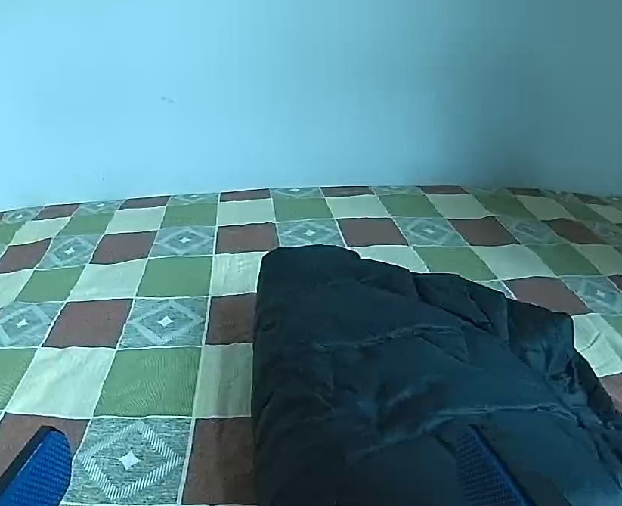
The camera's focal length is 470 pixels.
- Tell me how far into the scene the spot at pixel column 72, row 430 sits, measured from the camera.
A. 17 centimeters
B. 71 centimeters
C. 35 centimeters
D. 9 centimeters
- C
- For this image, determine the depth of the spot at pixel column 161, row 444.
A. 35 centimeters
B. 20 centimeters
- A
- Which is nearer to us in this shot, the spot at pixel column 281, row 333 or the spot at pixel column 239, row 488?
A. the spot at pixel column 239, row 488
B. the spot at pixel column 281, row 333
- A
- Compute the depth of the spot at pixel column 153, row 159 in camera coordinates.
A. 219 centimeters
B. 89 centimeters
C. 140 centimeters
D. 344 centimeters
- B
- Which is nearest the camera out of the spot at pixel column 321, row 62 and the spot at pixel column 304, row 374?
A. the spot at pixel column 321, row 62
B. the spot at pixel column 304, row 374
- B
